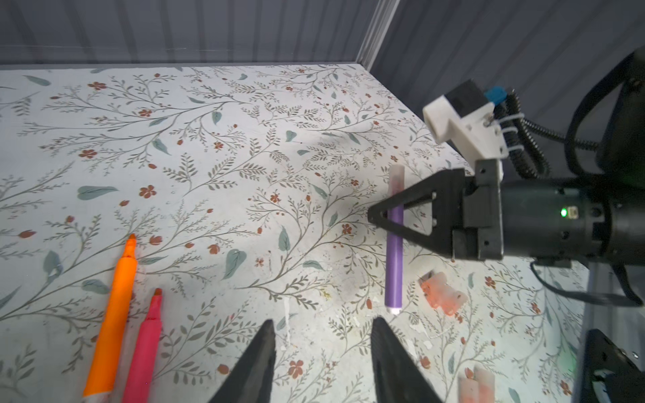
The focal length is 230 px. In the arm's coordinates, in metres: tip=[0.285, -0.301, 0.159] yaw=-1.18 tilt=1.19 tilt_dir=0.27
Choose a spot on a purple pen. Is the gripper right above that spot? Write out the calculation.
Purple pen: pixel (394, 258)
Where the gripper would land: (272, 372)
Offset right in the image ≈ 0.091 m
Offset up in the image ≈ 0.077 m
Image right, in the arm's axes = (cos(yaw), sin(yaw)) = (cos(-1.18), sin(-1.18)) = (0.381, -0.925)
Image up, in the arm's axes = (-sin(yaw), cos(yaw)) = (0.925, 0.381)
Move = offset right · image right + offset up · image up = 0.091 · (0.381, -0.925) + 0.077 · (0.925, 0.381) = (0.106, -0.055) m
Target = tip + move = (0.285, -0.301) + (0.106, -0.055) = (0.391, -0.356) m
Length of the move = √(0.106² + (-0.055)²) = 0.119 m
Lined up (within 0.02 m)? 0.119 ≥ 0.02, so no
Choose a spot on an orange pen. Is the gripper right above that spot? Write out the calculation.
Orange pen: pixel (113, 311)
Where the gripper would land: (272, 372)
Offset right in the image ≈ -0.132 m
Offset up in the image ≈ 0.034 m
Image right, in the arm's axes = (cos(yaw), sin(yaw)) = (cos(-1.18), sin(-1.18)) = (0.381, -0.925)
Image up, in the arm's axes = (-sin(yaw), cos(yaw)) = (0.925, 0.381)
Move = offset right · image right + offset up · image up = -0.132 · (0.381, -0.925) + 0.034 · (0.925, 0.381) = (-0.019, 0.135) m
Target = tip + move = (0.285, -0.301) + (-0.019, 0.135) = (0.266, -0.166) m
Length of the move = √((-0.019)² + 0.135²) = 0.136 m
Lined up (within 0.02 m)? 0.136 ≥ 0.02, so no
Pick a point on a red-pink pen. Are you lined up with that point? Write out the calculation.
Red-pink pen: pixel (144, 348)
Where the gripper would land: (272, 372)
Offset right in the image ≈ -0.100 m
Offset up in the image ≈ 0.011 m
Image right, in the arm's axes = (cos(yaw), sin(yaw)) = (cos(-1.18), sin(-1.18)) = (0.381, -0.925)
Image up, in the arm's axes = (-sin(yaw), cos(yaw)) = (0.925, 0.381)
Move = offset right · image right + offset up · image up = -0.100 · (0.381, -0.925) + 0.011 · (0.925, 0.381) = (-0.028, 0.097) m
Target = tip + move = (0.285, -0.301) + (-0.028, 0.097) = (0.257, -0.204) m
Length of the move = √((-0.028)² + 0.097²) = 0.101 m
Lined up (within 0.02 m)? 0.101 ≥ 0.02, so no
